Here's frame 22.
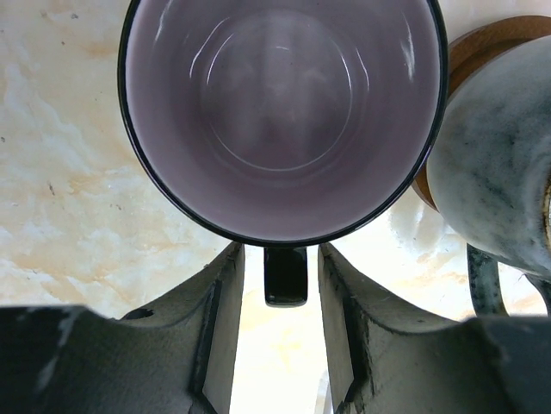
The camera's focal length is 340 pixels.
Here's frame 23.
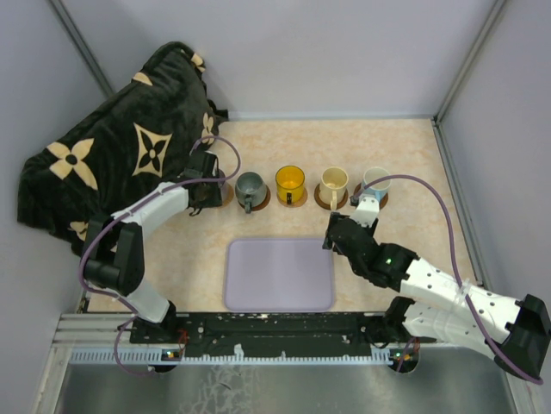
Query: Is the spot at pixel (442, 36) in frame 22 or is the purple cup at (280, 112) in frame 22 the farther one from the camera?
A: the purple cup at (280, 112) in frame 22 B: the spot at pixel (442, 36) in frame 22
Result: A
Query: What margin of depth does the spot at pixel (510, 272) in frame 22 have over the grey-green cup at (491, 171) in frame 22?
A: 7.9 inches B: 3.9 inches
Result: B
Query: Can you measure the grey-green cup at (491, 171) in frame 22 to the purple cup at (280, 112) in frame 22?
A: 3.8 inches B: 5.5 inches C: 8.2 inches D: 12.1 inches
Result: A
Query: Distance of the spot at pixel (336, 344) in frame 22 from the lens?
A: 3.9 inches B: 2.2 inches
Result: A
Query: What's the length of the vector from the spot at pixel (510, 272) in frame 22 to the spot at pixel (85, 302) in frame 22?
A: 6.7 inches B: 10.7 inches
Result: B
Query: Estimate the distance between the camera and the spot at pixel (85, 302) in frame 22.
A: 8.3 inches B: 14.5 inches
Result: A
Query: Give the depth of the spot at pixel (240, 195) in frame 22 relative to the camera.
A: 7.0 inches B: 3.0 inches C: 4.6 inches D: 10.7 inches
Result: C
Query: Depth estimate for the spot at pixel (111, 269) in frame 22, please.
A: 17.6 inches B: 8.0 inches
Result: B
